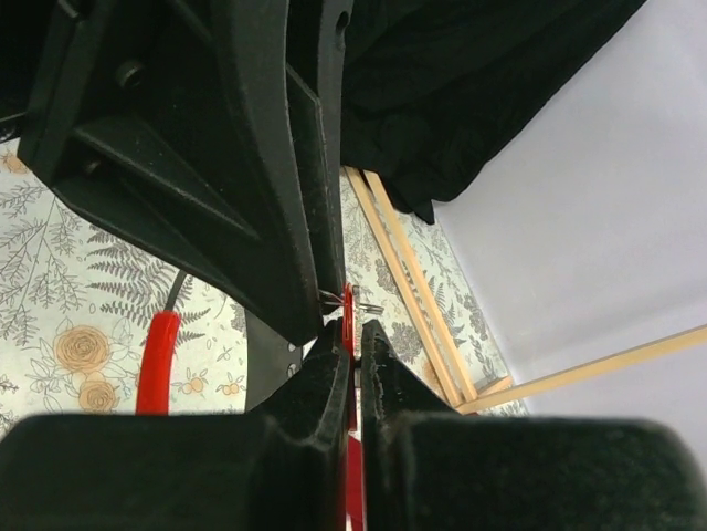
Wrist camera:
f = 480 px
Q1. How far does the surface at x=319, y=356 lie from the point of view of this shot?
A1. The range from the camera to the surface at x=319, y=356 is 109mm.

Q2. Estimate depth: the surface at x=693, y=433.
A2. From where the picture was taken, the surface at x=693, y=433 is about 623mm away.

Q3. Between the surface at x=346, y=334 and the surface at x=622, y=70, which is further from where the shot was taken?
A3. Of the surface at x=622, y=70 and the surface at x=346, y=334, the one with the larger depth is the surface at x=622, y=70.

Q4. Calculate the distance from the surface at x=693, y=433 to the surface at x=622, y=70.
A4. The 3D distance between the surface at x=693, y=433 and the surface at x=622, y=70 comes to 492mm.

